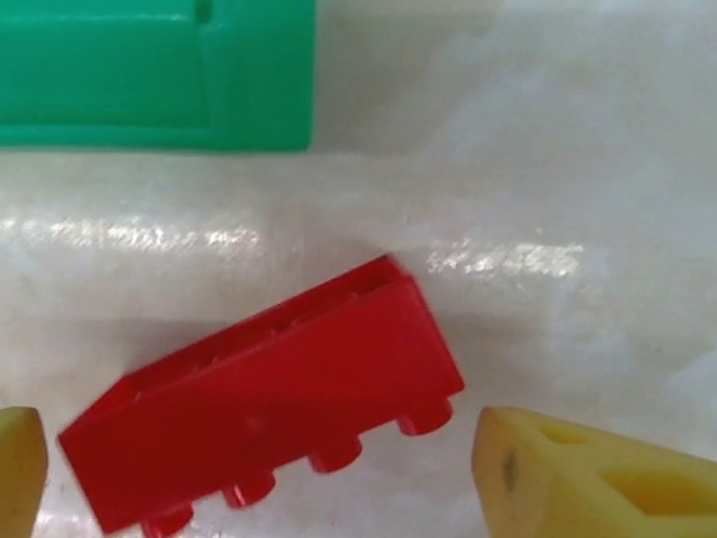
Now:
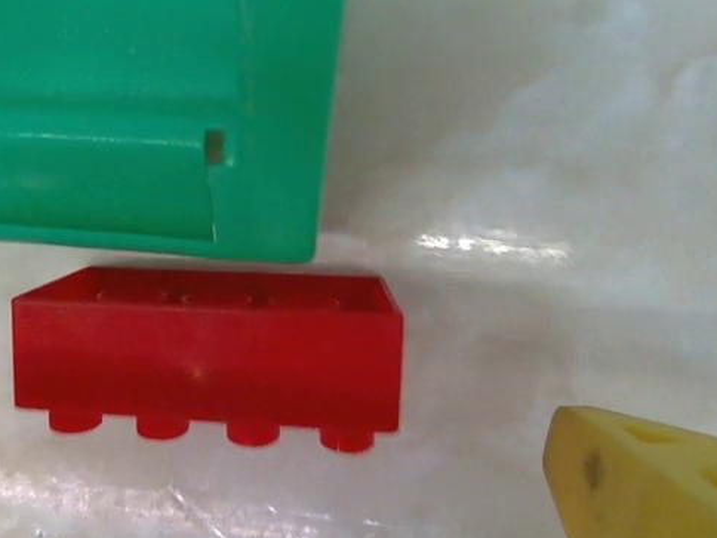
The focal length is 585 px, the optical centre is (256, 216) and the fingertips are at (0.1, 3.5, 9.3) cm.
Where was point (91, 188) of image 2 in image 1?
[85, 74]
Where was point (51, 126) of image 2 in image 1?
[44, 7]
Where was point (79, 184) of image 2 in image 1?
[73, 70]
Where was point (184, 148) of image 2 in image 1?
[174, 21]
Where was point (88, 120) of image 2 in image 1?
out of view
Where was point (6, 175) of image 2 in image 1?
[2, 66]
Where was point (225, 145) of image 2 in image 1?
[215, 15]
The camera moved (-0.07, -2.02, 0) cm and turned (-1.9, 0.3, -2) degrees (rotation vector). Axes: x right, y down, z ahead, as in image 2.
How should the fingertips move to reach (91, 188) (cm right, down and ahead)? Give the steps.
Same point in image 1: (85, 74)
Lens distortion: small
Without the rotation = (85, 74) rotated by (1.9, -0.3, 2) degrees = (86, 47)
Shift in y = 47 - 188 = -141 px
Pixels from centre = 47 - 216 = -169 px
Depth = (focal length * move down - pixels from centre * move ahead) / shift = (585 * (-2.02) - (-169) * 0) / (-141) = (-1181.7 - 0) / (-141) = -1181.7 / (-141) = 8.4 cm
Right of the camera = (x - centre x) * depth / focal length = (91 - 256) * 8.4 / 585 = -2.4 cm
Down from the camera = (y - centre y) * depth / focal length = (188 - 216) * 8.4 / 585 = -0.4 cm
Offset = (right, down, depth) - fingertips = (-2.4, -0.4, 8.4) - (0.1, 3.5, 9.3) = (-2.5, -3.9, -0.9) cm
Would closing now pinch that exact spot? no
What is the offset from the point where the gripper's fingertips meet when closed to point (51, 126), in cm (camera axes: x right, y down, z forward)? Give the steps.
Same point in image 1: (44, 7)
Lens distortion: small
Without the rotation = (44, 7) rotated by (1.9, -0.3, 2) degrees = (46, -23)
Shift in y = -23 - 126 = -149 px
Pixels from centre = -23 - 216 = -239 px
Depth = (focal length * move down - pixels from centre * move ahead) / shift = (585 * (-2.02) - (-239) * 0) / (-149) = (-1181.7 - 0) / (-149) = -1181.7 / (-149) = 7.9 cm
Right of the camera = (x - centre x) * depth / focal length = (51 - 256) * 7.9 / 585 = -2.8 cm
Down from the camera = (y - centre y) * depth / focal length = (126 - 216) * 7.9 / 585 = -1.2 cm
Offset = (right, down, depth) - fingertips = (-2.8, -1.2, 7.9) - (0.1, 3.5, 9.3) = (-2.9, -4.7, -1.4) cm
Would closing now pinch that exact spot? no
